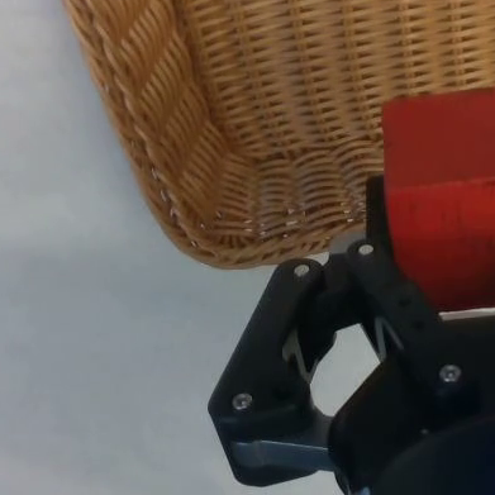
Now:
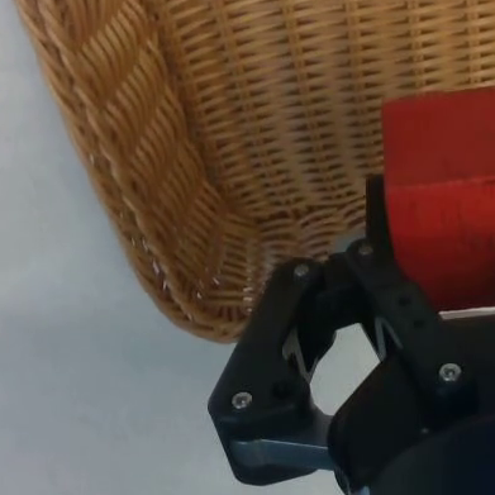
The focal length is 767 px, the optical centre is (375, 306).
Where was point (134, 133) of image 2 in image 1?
[145, 69]
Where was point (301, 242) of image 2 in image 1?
[297, 180]
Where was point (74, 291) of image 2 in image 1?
[86, 229]
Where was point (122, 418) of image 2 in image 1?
[129, 355]
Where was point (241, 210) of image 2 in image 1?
[240, 151]
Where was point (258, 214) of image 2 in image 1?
[257, 154]
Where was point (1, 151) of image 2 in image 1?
[23, 93]
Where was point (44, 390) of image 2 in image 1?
[58, 326]
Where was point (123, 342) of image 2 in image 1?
[131, 280]
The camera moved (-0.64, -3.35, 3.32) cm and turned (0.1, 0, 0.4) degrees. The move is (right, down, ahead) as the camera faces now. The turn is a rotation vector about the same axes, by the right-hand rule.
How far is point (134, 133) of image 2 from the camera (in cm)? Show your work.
Match in image 1: (145, 69)
Lens distortion: small
With the camera's turn undone = (145, 69) rotated by (-0.1, 0, -0.4) degrees = (143, 72)
Parallax in y = 72 − 133 = -61 px
Pixels from centre = 72 − 306 = -234 px
Depth = (focal length × move down − pixels from centre × move ahead) ÷ parallax = (767 × (-3.35) − (-234) × 3.32) ÷ (-61) = (-2569.45 − (-776.88)) ÷ (-61) = -1792.57 ÷ (-61) = 29.4 cm
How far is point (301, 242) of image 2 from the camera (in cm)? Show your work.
Match in image 1: (297, 180)
Lens distortion: small
With the camera's turn undone = (297, 180) rotated by (-0.1, 0, -0.4) degrees = (296, 182)
Parallax in y = 182 − 242 = -60 px
Pixels from centre = 182 − 306 = -124 px
Depth = (focal length × move down − pixels from centre × move ahead) ÷ parallax = (767 × (-3.35) − (-124) × 3.32) ÷ (-60) = (-2569.45 − (-411.68)) ÷ (-60) = -2157.77 ÷ (-60) = 36.0 cm
